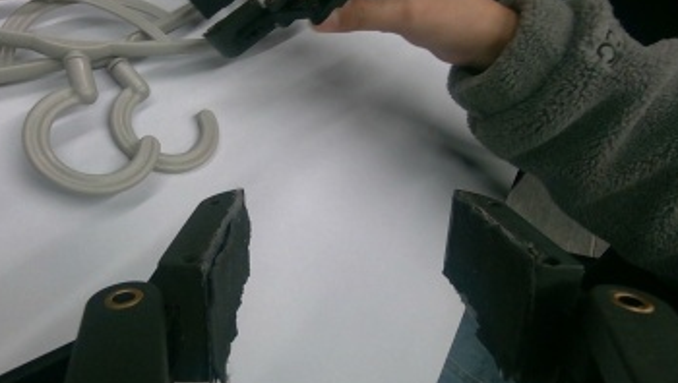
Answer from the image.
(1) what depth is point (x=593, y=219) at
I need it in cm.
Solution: Looks like 32.8 cm.
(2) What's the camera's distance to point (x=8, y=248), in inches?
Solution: Looks like 7.3 in.
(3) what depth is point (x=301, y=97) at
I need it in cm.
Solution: Somewhere near 33.7 cm.
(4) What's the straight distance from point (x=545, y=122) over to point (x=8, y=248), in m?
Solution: Looks like 0.321 m.
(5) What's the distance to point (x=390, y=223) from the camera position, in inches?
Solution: Estimated at 12.6 in.
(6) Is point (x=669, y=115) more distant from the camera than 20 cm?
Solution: yes
